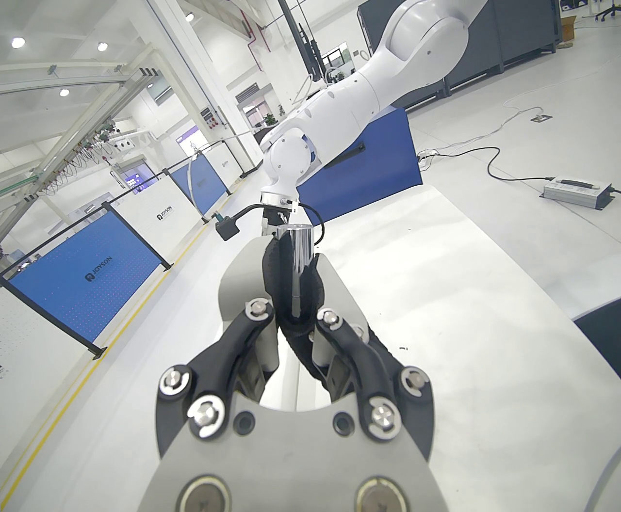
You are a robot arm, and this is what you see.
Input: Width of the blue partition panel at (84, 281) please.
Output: approximately 92.3 cm
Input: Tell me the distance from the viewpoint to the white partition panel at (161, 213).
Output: approximately 374.0 cm
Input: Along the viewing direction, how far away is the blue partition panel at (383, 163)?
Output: approximately 72.4 cm
